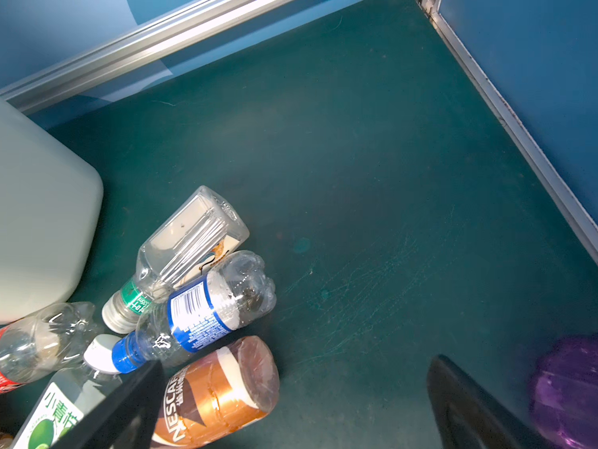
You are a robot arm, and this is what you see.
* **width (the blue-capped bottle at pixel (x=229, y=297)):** 52 mm
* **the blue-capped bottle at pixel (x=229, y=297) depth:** 224 mm
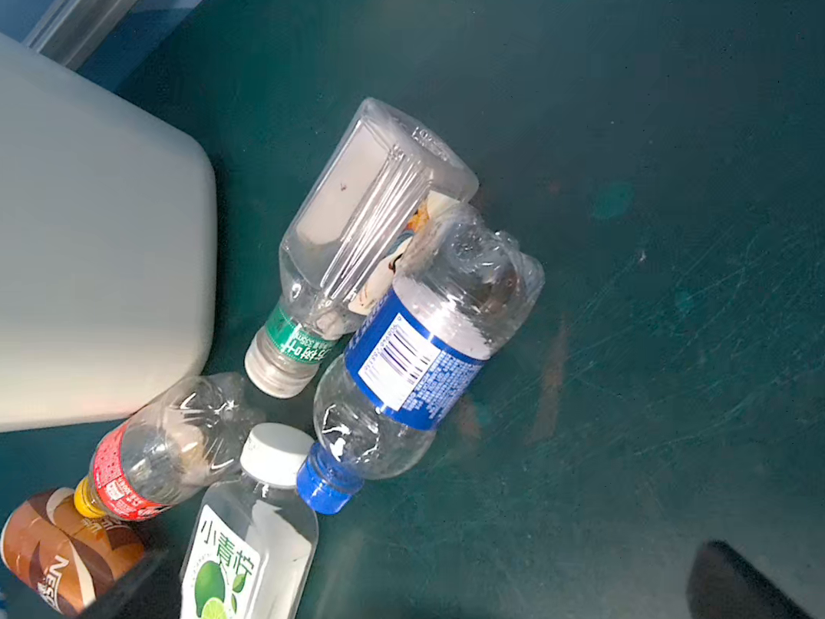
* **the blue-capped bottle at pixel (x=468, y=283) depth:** 208 mm
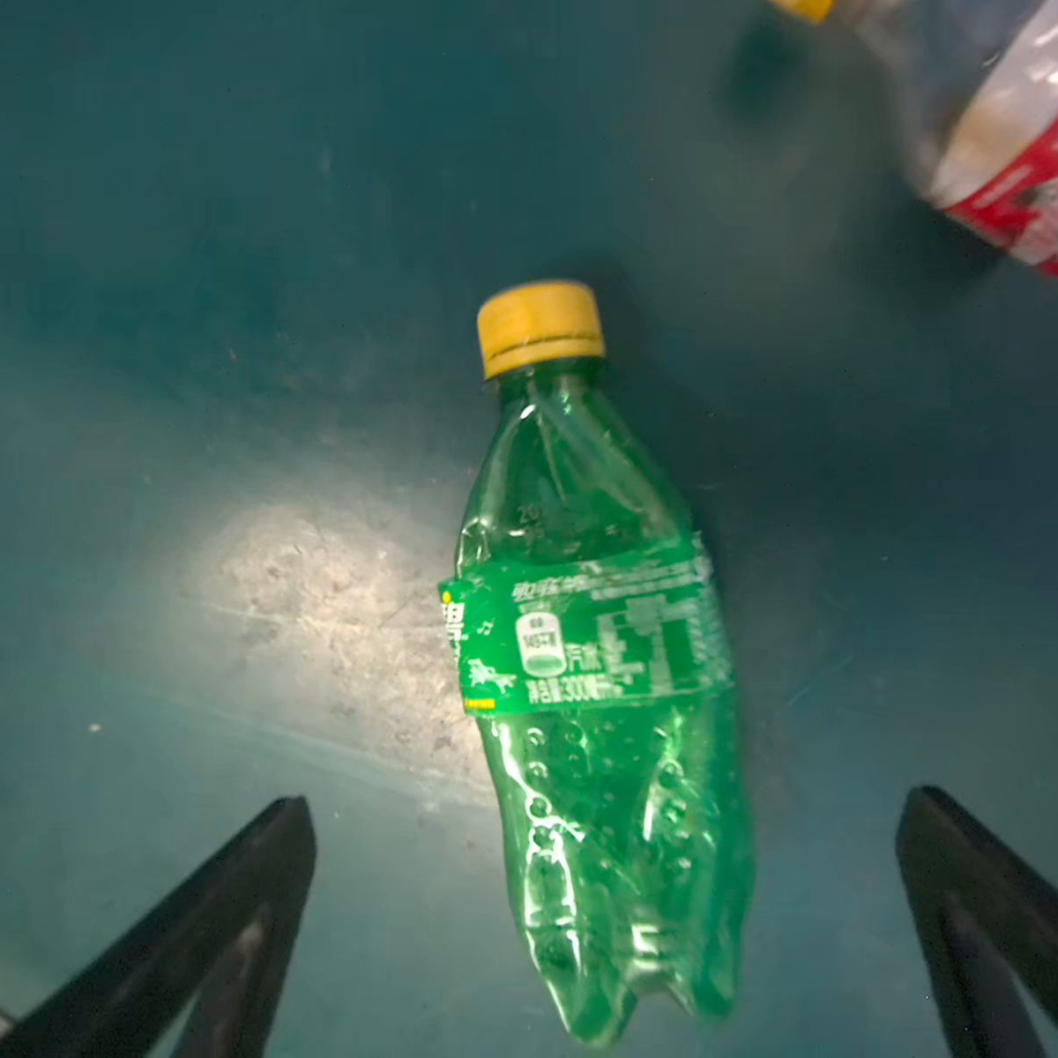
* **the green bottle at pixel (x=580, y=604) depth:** 133 mm
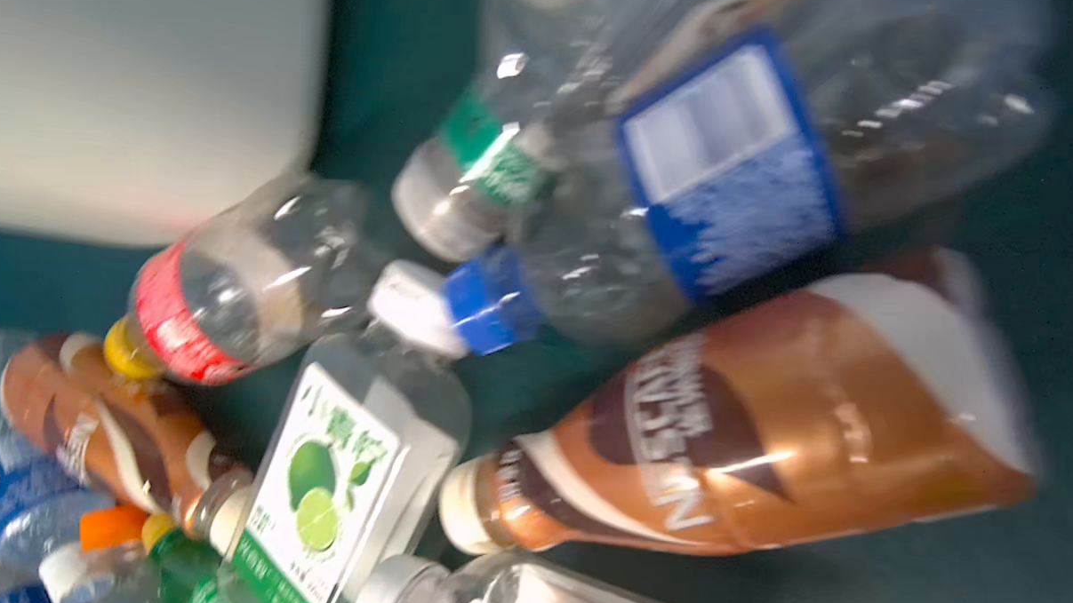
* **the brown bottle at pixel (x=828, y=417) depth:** 126 mm
